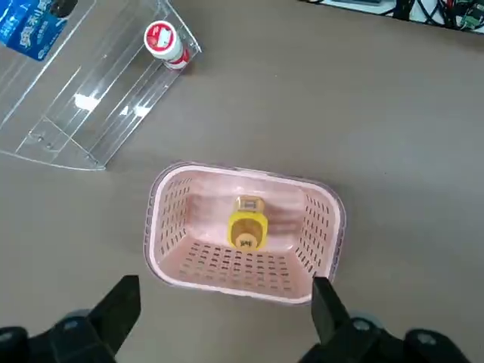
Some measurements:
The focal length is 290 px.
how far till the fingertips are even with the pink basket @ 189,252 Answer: 39.0 cm
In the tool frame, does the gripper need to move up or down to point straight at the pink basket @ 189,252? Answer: down
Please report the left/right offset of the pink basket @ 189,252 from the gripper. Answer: 10.1 cm to the left
